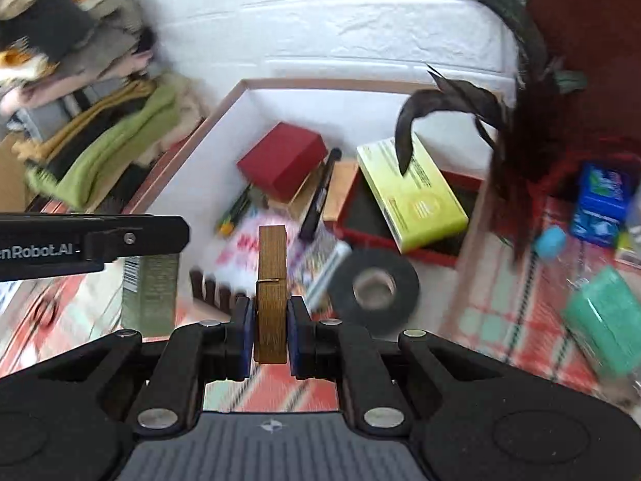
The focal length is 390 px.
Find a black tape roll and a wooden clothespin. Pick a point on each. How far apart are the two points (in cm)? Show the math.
Black tape roll: pixel (374, 284), depth: about 32.2 cm
Wooden clothespin: pixel (270, 292), depth: about 13.9 cm
Offset across the image: about 9.4 cm
Depth offset = 32.2 - 13.9 = 18.3 cm
Total distance = sqrt(offset across the image^2 + depth offset^2) = sqrt(9.4^2 + 18.3^2) = 20.6 cm
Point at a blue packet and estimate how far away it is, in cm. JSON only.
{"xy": [602, 199], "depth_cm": 24.4}
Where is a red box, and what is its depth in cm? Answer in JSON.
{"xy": [280, 157], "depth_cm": 42.6}
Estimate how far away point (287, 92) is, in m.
0.430
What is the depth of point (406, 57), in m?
0.347
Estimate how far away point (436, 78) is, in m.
0.256
